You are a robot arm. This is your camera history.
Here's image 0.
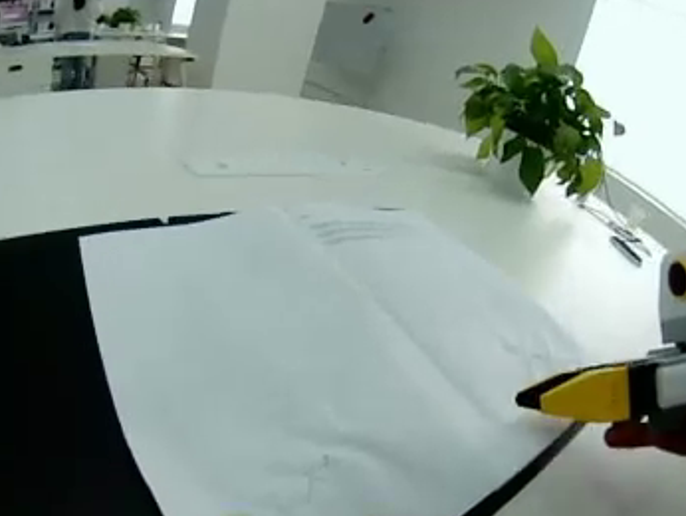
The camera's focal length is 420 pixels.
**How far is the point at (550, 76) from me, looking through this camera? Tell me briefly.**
About 2.6 feet from the camera.

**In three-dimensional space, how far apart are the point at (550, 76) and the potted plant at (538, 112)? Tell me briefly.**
I get 0.3 feet.

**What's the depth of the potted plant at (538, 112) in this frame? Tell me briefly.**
Estimated at 2.6 feet.

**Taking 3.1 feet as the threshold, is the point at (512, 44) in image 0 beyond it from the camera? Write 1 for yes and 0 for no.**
1

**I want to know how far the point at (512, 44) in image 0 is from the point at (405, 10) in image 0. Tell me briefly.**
About 3.1 feet.

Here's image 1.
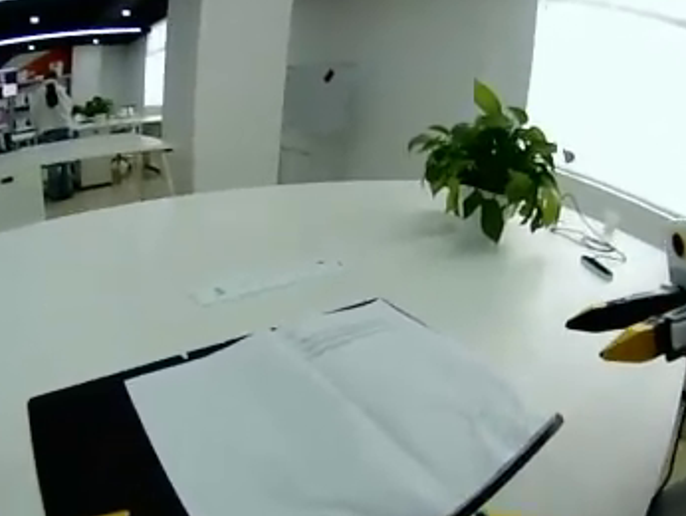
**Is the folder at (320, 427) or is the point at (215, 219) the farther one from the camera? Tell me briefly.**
The point at (215, 219), I'd say.

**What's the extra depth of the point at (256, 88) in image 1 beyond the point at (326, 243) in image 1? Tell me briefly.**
Just about 6.7 feet.

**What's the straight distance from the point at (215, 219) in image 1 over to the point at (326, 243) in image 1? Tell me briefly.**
Close to 0.9 feet.

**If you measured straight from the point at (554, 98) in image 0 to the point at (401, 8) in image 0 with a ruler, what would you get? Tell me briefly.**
Straight line: 8.6 feet.

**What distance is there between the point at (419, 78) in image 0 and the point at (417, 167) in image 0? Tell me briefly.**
8.1 feet or so.

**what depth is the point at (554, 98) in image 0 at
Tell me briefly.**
About 2.7 feet from the camera.

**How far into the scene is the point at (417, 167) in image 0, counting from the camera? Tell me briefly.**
2.5 feet.

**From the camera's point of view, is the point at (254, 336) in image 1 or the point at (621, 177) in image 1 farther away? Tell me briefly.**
The point at (621, 177) in image 1 is farther.

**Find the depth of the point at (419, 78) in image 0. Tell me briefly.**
Somewhere near 9.5 feet.

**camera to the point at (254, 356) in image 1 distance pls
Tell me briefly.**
1.4 feet, roughly.

